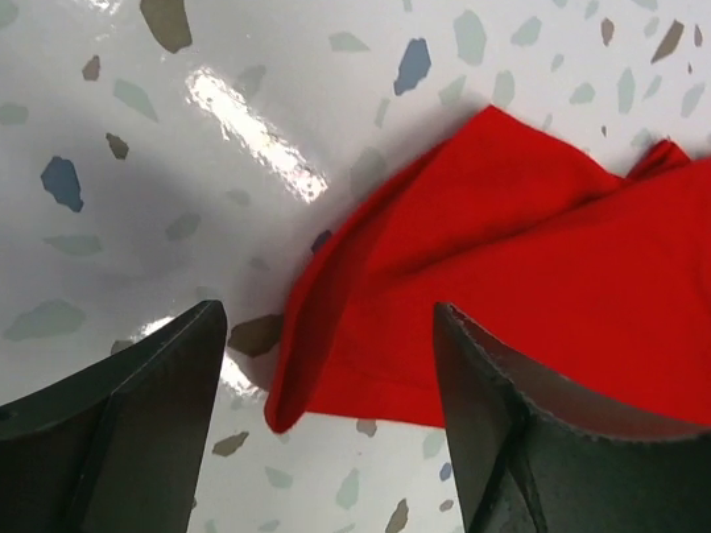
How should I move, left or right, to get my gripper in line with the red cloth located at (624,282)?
right
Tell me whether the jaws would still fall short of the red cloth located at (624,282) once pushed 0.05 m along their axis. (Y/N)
Y
